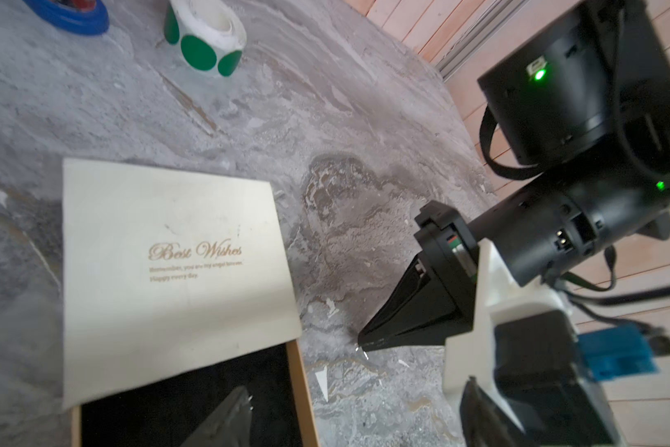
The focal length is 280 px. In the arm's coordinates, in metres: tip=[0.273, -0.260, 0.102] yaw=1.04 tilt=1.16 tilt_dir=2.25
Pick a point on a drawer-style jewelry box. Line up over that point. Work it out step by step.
Drawer-style jewelry box: pixel (168, 260)
Going straight down, the gripper lands at: (271, 405)
Error right in the picture ≈ -0.064 m
Error up in the picture ≈ 0.049 m
Picture right, in the arm's axes = (cos(yaw), sin(yaw)) = (cos(1.04), sin(1.04)) = (0.506, 0.862)
Picture up, in the arm's axes = (-sin(yaw), cos(yaw)) = (-0.862, 0.506)
Move = error right · picture right + error up · picture up = -0.064 · (0.506, 0.862) + 0.049 · (-0.862, 0.506) = (-0.075, -0.030) m
Target = tip + move = (0.273, -0.260) + (-0.075, -0.030) = (0.198, -0.290) m
Distance to move = √((-0.075)² + (-0.030)²) = 0.081 m
Lined up before moving (within 0.02 m)? 0.081 ≥ 0.02, so no
